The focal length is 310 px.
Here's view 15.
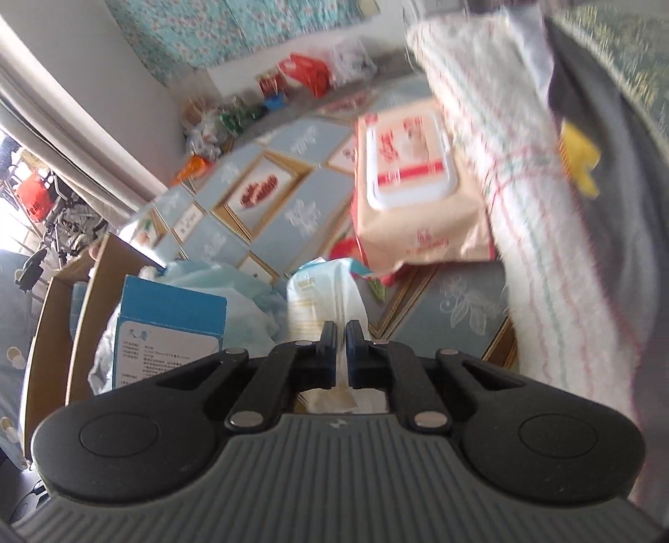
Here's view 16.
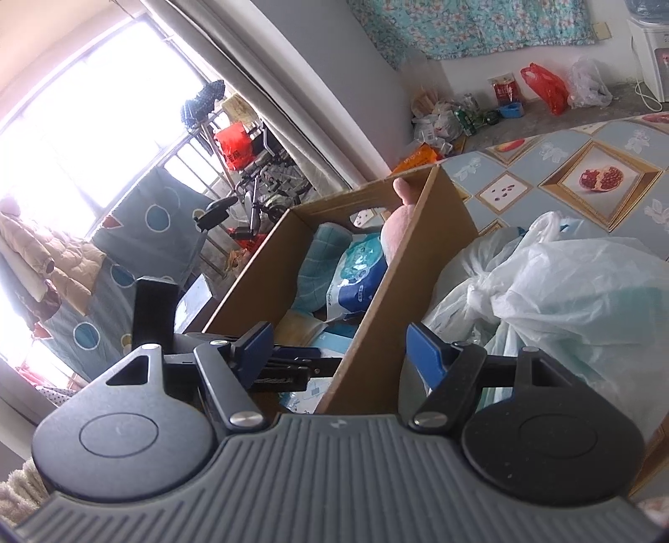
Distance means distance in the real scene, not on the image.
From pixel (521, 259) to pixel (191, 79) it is 3.10 metres.
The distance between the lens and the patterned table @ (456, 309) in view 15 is 0.22 metres.
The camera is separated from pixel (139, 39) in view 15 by 1.16 metres.
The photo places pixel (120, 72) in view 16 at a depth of 1.89 metres.
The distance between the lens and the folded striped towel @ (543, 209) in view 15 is 0.17 metres.
